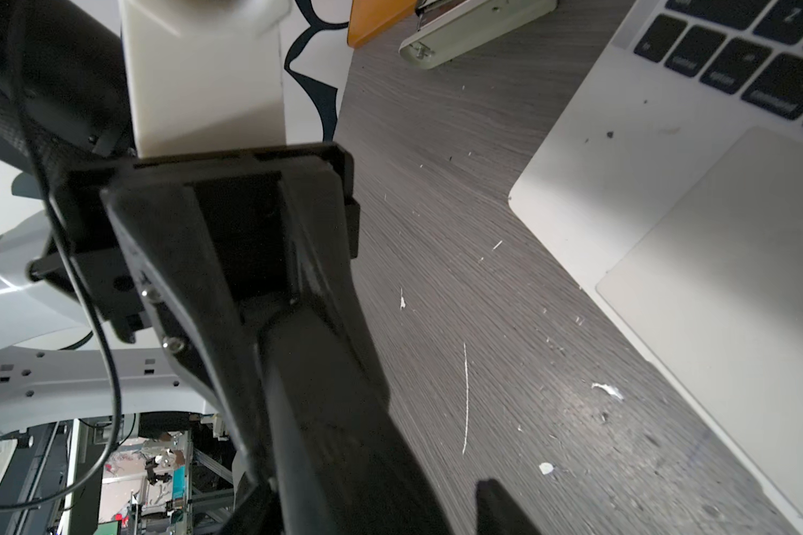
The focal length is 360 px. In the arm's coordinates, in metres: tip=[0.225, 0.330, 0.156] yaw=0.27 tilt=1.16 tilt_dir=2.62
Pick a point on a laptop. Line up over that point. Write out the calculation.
Laptop: at (715, 190)
Where the gripper would land: (650, 452)
Error right in the image ≈ 0.044 m
Error up in the image ≈ 0.104 m
Image right, in the arm's axes = (cos(yaw), sin(yaw)) = (cos(0.27), sin(0.27)) = (0.964, 0.267)
Image up, in the arm's axes = (-sin(yaw), cos(yaw)) = (-0.267, 0.964)
Move = error right × image right + error up × image up = 0.044 × (0.964, 0.267) + 0.104 × (-0.267, 0.964) = (0.015, 0.112) m
New position = tip + move = (0.225, 0.330) + (0.015, 0.112) = (0.240, 0.442) m
Length of the move = √(0.015² + 0.112²) = 0.113 m
Lined up already (within 0.02 m)? 0.113 ≥ 0.02, so no
